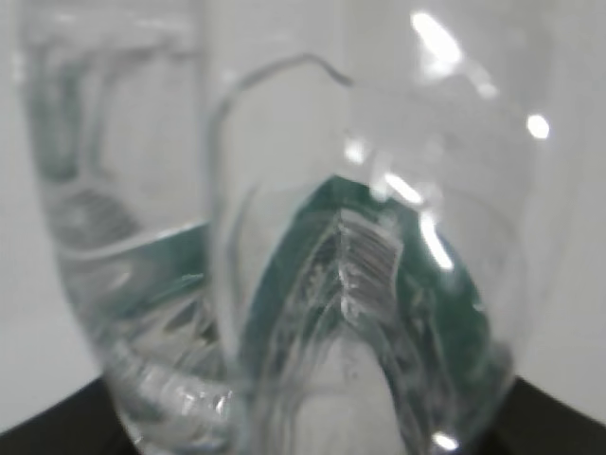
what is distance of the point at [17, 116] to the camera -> 26.1 cm
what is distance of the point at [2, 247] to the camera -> 25.7 cm
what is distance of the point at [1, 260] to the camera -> 25.7 cm
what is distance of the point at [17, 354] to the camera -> 27.2 cm
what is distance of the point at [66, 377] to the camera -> 31.2 cm
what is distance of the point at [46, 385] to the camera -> 29.6 cm
